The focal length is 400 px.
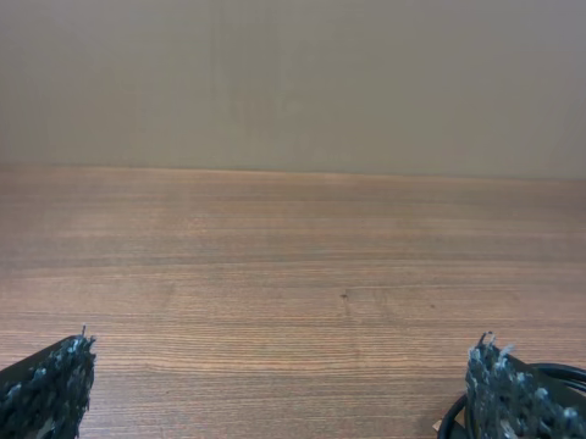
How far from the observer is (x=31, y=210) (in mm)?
480

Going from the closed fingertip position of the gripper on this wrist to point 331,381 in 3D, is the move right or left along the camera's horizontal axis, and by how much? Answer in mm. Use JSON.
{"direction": "right", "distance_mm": 31}

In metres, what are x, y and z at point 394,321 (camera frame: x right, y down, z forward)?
(0.090, 0.090, 0.352)

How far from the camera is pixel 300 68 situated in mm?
554

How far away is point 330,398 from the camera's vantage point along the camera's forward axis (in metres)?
0.282

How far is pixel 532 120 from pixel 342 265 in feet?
1.365

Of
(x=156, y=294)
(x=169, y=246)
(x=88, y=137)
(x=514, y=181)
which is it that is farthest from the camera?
(x=514, y=181)

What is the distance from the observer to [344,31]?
1.743ft

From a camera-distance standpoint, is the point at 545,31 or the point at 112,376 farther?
the point at 545,31

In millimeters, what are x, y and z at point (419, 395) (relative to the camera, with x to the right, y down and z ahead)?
(92, 129, 288)

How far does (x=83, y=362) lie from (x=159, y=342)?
24.1cm

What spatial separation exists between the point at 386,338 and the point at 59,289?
300 millimetres

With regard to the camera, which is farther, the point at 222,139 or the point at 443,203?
the point at 222,139

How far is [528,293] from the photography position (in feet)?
1.302

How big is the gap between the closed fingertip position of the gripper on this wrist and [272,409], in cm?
20.2

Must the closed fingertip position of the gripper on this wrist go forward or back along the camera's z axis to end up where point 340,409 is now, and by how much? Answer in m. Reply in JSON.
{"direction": "forward", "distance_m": 0.180}

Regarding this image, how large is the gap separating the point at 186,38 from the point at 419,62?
0.322 metres

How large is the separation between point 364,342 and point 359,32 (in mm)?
410

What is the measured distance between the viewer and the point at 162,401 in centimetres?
27.1

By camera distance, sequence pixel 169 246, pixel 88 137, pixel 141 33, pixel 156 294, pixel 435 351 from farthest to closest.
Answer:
pixel 88 137
pixel 141 33
pixel 169 246
pixel 156 294
pixel 435 351

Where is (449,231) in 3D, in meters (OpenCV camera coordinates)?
(0.194, 0.014, 0.492)

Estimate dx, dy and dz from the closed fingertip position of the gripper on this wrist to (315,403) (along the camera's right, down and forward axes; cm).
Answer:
(1.8, 9.5, 18.2)

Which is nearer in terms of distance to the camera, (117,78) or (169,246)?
(169,246)

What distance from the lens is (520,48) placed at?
55.2cm

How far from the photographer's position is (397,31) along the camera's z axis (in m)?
0.534

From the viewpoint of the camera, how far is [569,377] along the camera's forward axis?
0.273 meters

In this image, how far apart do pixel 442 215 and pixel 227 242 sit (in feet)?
0.940
